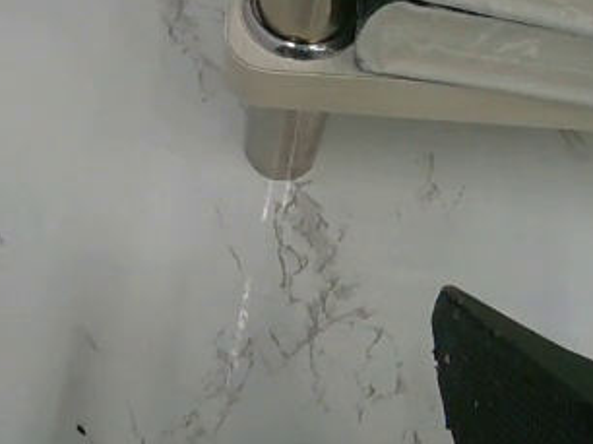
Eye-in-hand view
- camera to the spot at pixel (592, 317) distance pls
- 23.6 centimetres
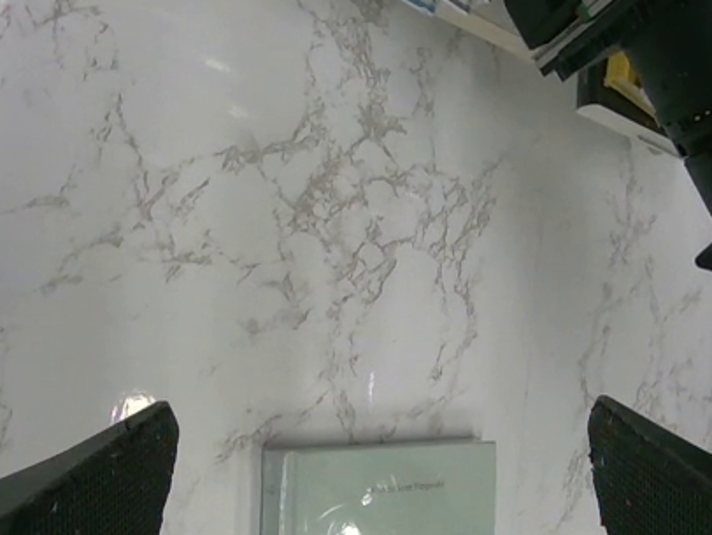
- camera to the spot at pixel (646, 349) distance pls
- 53.9 centimetres
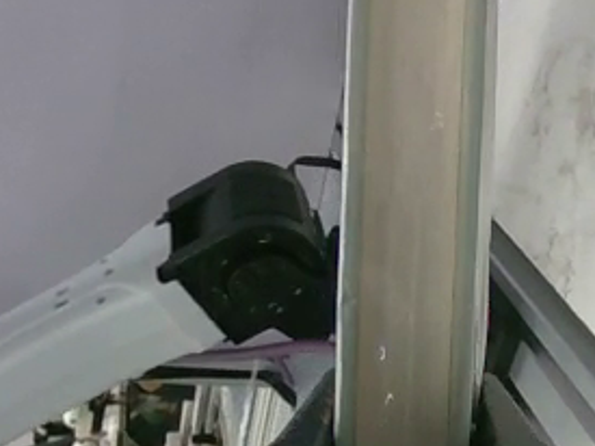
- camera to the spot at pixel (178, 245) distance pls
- 44.3 centimetres
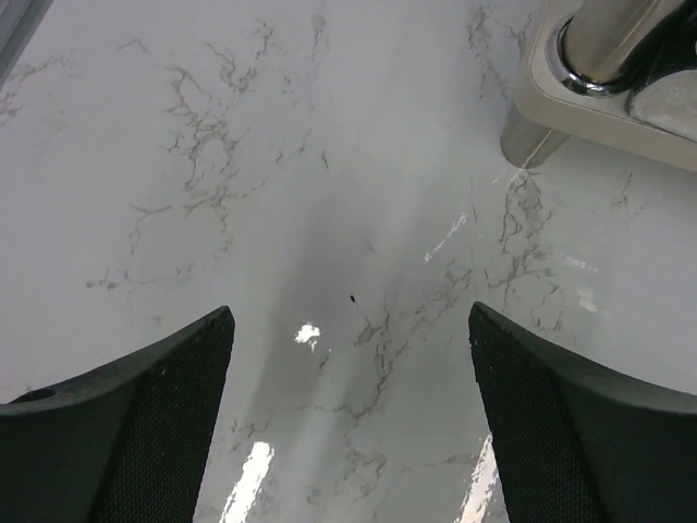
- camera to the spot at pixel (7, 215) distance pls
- 20.0 centimetres
